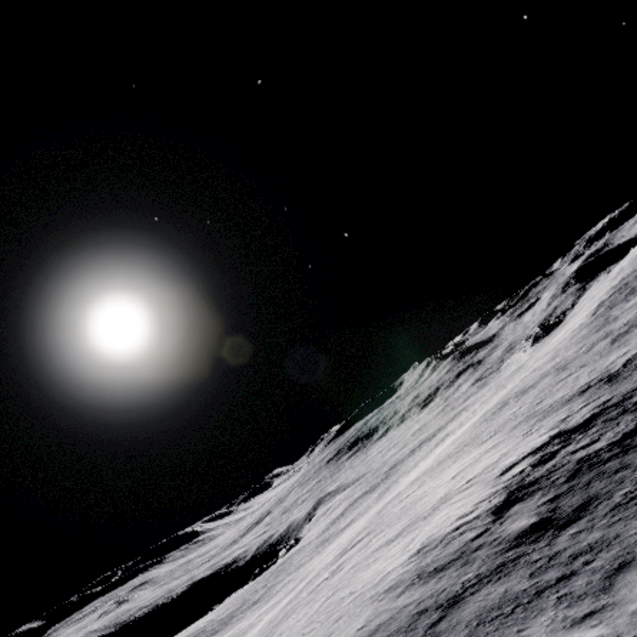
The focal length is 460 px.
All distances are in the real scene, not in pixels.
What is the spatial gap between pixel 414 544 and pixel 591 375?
20.8m

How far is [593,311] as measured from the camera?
73.5 m

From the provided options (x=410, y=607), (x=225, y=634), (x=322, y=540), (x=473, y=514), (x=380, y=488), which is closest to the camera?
(x=410, y=607)

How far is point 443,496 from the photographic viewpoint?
24679 mm

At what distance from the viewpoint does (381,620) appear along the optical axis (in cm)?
1336

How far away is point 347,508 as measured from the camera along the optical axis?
77904 mm

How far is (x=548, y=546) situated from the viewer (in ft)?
41.1

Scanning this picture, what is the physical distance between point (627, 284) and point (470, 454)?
5623cm

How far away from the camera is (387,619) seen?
13253 millimetres

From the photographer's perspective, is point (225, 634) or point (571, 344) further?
point (571, 344)

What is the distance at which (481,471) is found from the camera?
80.3 ft

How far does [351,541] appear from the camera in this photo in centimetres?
3280

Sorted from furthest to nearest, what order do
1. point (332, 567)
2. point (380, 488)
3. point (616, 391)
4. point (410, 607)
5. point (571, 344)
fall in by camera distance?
point (380, 488) > point (571, 344) > point (332, 567) > point (616, 391) > point (410, 607)

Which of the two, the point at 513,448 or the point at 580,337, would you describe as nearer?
the point at 513,448

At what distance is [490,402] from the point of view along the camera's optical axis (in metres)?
69.5

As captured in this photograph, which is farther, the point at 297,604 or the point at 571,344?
the point at 571,344

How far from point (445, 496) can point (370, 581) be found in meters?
7.45

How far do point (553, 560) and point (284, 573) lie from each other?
5746cm

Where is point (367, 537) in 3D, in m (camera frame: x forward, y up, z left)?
(28.63, -14.10, -2.99)

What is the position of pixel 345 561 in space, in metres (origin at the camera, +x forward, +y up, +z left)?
(26.18, -14.45, -1.52)

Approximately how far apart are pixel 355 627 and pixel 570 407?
19415 mm

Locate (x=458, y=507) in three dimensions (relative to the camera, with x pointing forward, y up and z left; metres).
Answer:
(20.40, -8.46, -6.08)

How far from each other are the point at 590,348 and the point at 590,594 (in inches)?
1604
